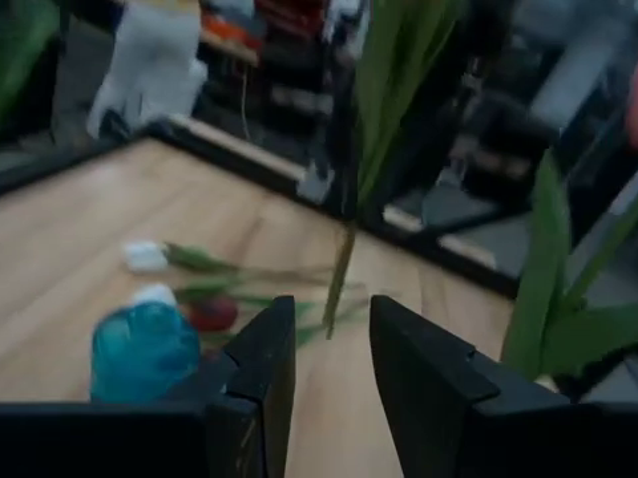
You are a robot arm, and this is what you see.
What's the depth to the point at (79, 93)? Around 290.4 cm.
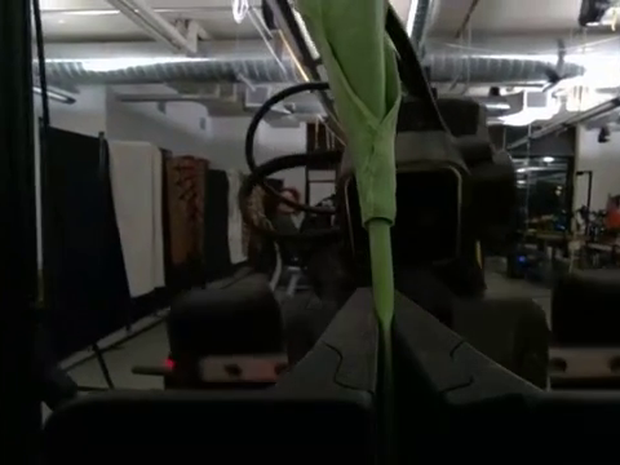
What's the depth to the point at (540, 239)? Around 500.3 cm.
